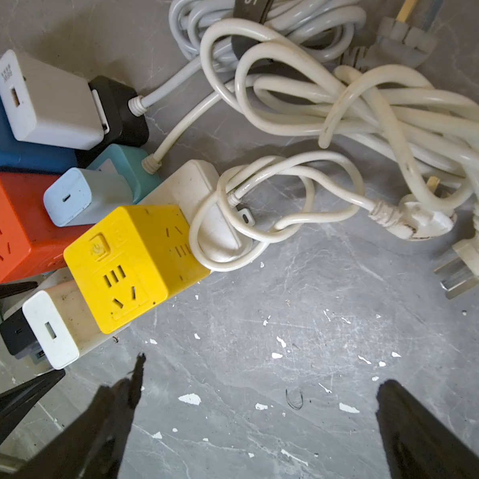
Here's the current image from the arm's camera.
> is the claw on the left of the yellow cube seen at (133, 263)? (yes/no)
no
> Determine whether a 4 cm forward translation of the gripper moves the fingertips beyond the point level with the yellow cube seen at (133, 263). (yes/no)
no
